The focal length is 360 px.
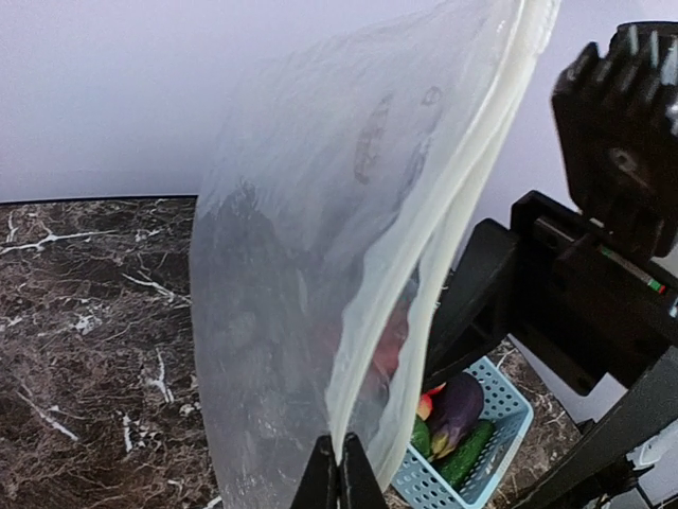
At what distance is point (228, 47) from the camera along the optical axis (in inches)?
19.05

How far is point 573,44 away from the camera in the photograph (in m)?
0.556

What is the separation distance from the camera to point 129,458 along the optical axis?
0.274 meters

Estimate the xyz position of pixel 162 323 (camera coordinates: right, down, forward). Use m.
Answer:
(-0.204, 0.083, 0.407)

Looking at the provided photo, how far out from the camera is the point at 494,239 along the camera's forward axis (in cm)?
12.5

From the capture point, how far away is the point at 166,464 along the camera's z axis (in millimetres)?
287

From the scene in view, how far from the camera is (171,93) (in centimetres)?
48.9

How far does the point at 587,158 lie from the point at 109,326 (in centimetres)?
45.2

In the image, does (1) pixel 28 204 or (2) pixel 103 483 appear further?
(1) pixel 28 204

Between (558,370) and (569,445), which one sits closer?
(558,370)

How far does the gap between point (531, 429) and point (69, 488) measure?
64.5 centimetres

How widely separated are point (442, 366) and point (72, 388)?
1.193 feet

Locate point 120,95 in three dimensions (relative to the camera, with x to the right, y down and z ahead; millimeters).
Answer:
(-313, -239, 445)

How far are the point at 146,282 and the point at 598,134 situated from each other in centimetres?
48.8

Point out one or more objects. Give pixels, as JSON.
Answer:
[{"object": "whitish zipper", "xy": [466, 203]}]

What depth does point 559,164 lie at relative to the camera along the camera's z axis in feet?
2.086

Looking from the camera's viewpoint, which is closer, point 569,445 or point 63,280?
point 63,280

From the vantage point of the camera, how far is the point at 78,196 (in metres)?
0.508
